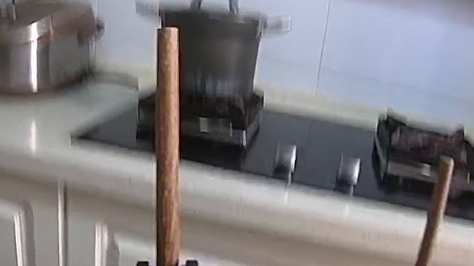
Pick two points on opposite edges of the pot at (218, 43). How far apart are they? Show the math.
Real span ≈ 25.5 cm
Opposite edges: (138, 2), (255, 67)
Span in the image = √((255 − 138)² + (67 − 2)²) = 134 px
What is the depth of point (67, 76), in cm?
106.3
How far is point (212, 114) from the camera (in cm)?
85.4
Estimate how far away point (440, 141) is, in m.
0.793
